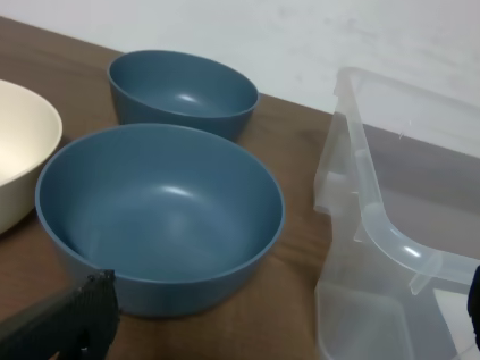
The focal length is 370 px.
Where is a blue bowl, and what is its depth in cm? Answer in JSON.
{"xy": [158, 218], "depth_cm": 31.5}
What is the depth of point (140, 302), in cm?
21.7
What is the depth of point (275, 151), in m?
0.471
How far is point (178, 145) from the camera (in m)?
0.330
